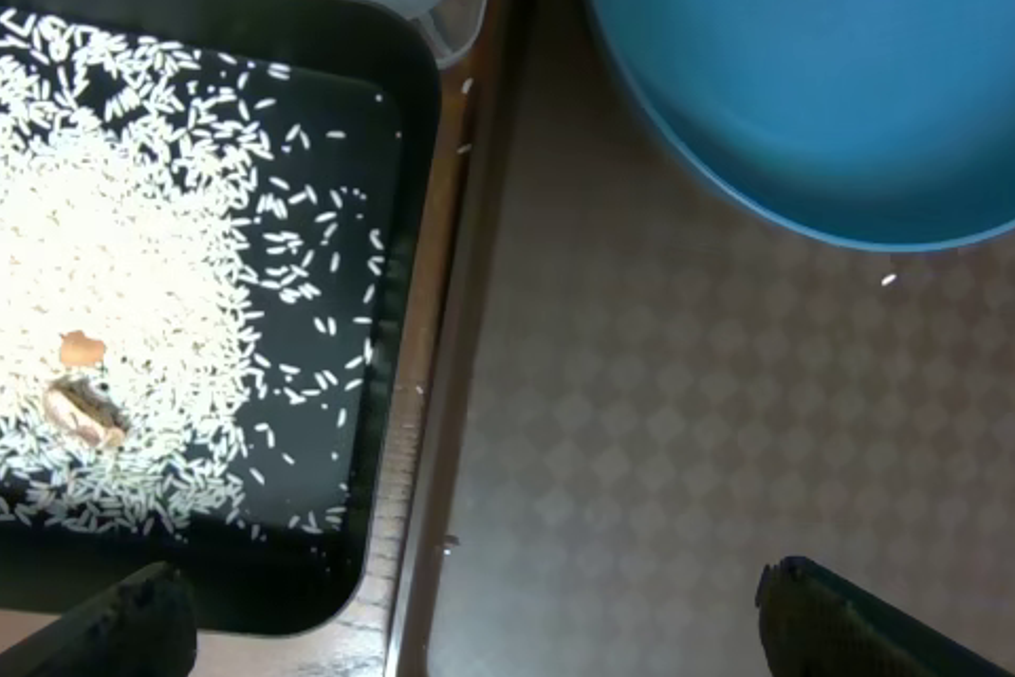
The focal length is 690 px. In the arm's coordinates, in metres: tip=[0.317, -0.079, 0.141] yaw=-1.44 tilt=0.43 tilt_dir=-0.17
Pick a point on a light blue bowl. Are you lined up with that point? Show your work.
Light blue bowl: pixel (897, 106)
Going straight down, the gripper lands at: (412, 431)
Gap right in the image ≈ 0.178 m
Gap up in the image ≈ 0.119 m
Image right, in the arm's axes = (cos(yaw), sin(yaw)) = (cos(-1.44), sin(-1.44)) = (0.130, -0.991)
Image up, in the arm's axes = (-sin(yaw), cos(yaw)) = (0.991, 0.130)
Move = gap right · image right + gap up · image up = 0.178 · (0.130, -0.991) + 0.119 · (0.991, 0.130) = (0.141, -0.161) m
Target = tip + move = (0.317, -0.079) + (0.141, -0.161) = (0.458, -0.240) m
Length of the move = √(0.141² + (-0.161)²) = 0.214 m
Lined up (within 0.02 m)? 0.214 ≥ 0.02, so no
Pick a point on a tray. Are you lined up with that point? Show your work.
Tray: pixel (271, 572)
Going straight down, the gripper lands at: (412, 431)
Gap right in the image ≈ -0.049 m
Gap up in the image ≈ -0.048 m
Image right, in the arm's axes = (cos(yaw), sin(yaw)) = (cos(-1.44), sin(-1.44)) = (0.130, -0.991)
Image up, in the arm's axes = (-sin(yaw), cos(yaw)) = (0.991, 0.130)
Move = gap right · image right + gap up · image up = -0.049 · (0.130, -0.991) + (-0.048) · (0.991, 0.130) = (-0.054, 0.042) m
Target = tip + move = (0.317, -0.079) + (-0.054, 0.042) = (0.263, -0.037) m
Length of the move = √((-0.054)² + 0.042²) = 0.068 m
Lined up (within 0.02 m)? 0.068 ≥ 0.02, so no
